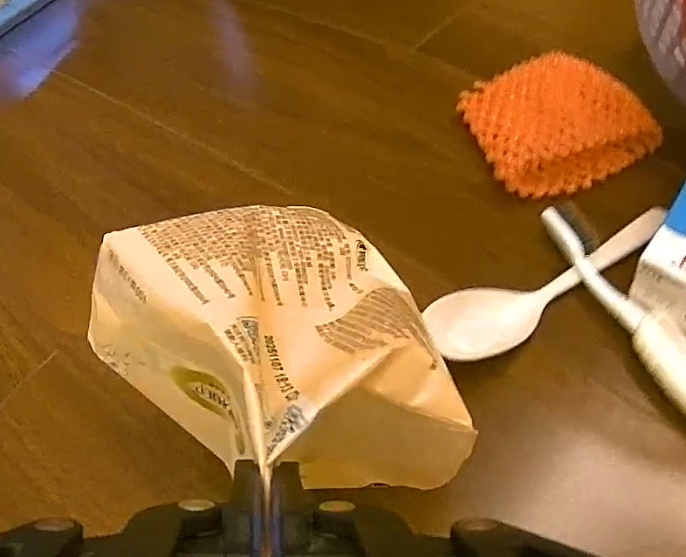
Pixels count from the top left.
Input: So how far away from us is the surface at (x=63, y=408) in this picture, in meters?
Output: 0.285
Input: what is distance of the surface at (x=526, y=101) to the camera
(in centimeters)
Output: 33.3
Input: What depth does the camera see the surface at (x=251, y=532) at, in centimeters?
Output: 10.4
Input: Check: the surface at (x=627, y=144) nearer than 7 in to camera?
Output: no
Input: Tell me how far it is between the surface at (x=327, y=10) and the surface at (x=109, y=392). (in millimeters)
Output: 320
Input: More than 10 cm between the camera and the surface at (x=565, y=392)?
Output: yes
